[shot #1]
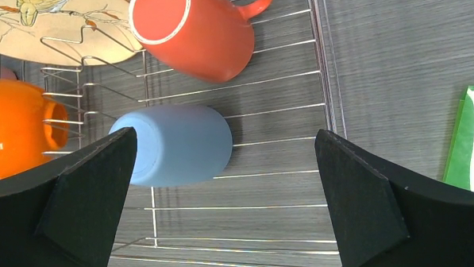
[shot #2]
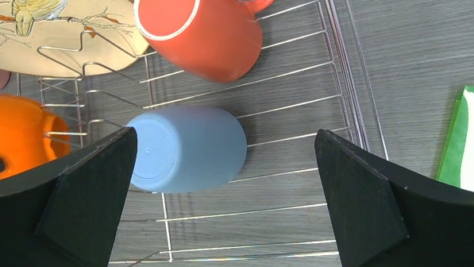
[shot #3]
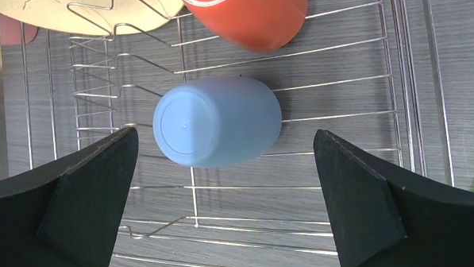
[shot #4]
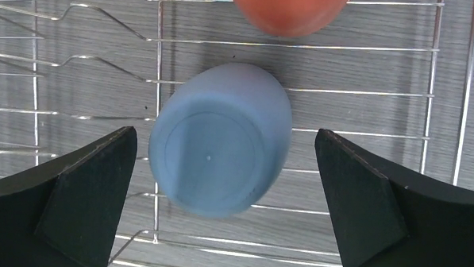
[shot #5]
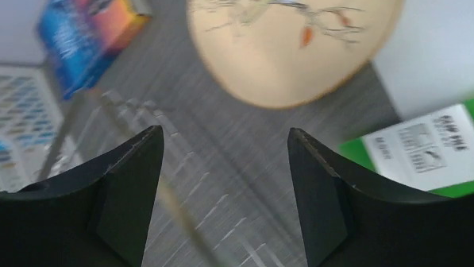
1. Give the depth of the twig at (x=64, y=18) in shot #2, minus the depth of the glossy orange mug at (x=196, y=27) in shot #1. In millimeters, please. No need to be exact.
73
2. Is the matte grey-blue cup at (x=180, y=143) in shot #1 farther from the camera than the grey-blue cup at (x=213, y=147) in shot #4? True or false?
true
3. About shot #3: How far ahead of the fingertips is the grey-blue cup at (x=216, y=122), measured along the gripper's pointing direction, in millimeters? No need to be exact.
30
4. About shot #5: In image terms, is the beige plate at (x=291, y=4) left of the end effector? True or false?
false
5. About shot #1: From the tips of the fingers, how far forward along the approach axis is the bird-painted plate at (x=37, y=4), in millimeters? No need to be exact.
160
